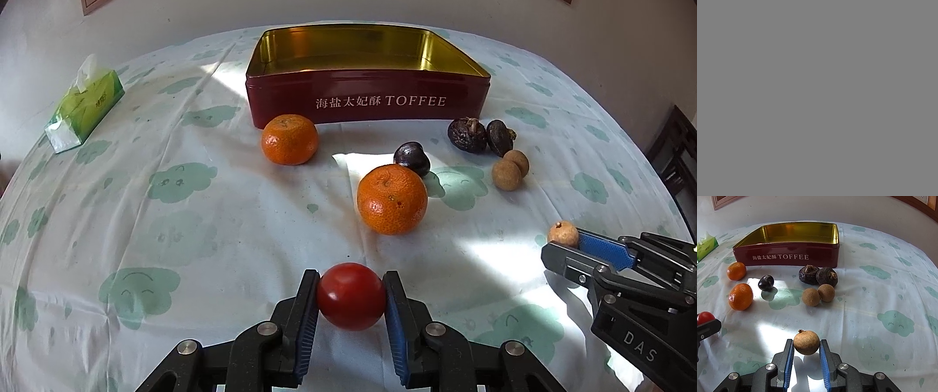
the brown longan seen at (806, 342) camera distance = 10.3 cm
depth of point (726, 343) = 12.3 cm
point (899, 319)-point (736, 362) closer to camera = point (736, 362)
